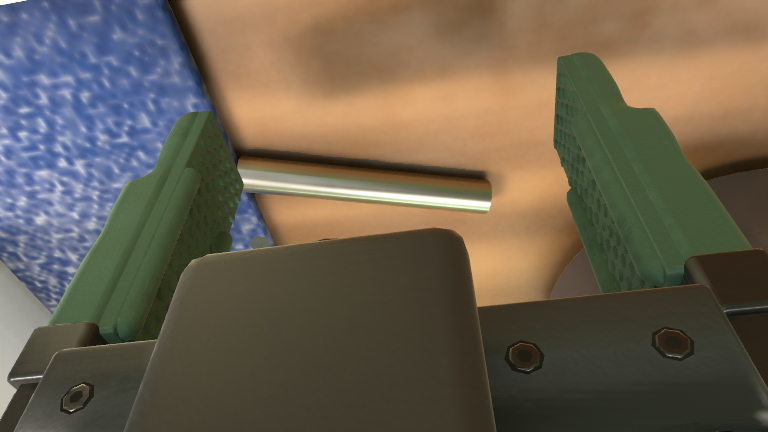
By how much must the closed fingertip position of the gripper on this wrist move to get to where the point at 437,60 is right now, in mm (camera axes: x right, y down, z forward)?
(18, -28, 32)

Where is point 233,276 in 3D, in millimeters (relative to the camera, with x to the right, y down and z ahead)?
(-16, 6, 56)

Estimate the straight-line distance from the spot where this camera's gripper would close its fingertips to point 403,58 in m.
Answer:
0.043

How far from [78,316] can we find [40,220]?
15.9 centimetres

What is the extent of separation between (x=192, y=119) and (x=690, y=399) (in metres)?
0.132

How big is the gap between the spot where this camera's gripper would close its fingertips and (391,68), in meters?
0.043

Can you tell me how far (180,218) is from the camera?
0.121 m

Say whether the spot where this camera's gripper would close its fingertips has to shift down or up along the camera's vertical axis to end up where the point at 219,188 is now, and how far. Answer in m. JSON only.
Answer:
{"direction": "down", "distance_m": 0.018}

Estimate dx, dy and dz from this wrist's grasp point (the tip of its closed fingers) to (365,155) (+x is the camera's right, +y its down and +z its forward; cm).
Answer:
(-0.8, 0.2, 6.0)

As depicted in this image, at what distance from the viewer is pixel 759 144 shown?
0.212 metres

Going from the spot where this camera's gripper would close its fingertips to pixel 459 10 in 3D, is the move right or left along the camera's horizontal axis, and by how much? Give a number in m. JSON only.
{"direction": "right", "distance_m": 0.024}

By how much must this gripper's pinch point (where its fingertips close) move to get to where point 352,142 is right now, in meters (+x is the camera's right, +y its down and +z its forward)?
(-0.013, -0.003, 0.056)

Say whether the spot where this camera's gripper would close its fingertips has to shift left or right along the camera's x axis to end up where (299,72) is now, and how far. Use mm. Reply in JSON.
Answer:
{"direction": "left", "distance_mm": 31}

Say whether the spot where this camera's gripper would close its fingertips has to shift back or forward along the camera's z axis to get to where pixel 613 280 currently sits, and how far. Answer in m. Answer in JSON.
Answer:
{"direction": "back", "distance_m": 0.043}

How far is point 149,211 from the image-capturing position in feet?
0.395

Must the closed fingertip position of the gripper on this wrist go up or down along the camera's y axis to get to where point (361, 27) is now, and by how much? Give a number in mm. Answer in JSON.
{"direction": "up", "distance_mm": 37}

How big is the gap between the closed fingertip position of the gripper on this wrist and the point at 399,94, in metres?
0.046

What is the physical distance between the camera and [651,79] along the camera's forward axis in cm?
19.3

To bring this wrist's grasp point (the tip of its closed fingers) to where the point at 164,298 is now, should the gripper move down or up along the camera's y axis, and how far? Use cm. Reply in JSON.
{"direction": "down", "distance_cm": 4.3}

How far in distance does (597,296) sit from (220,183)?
0.363ft
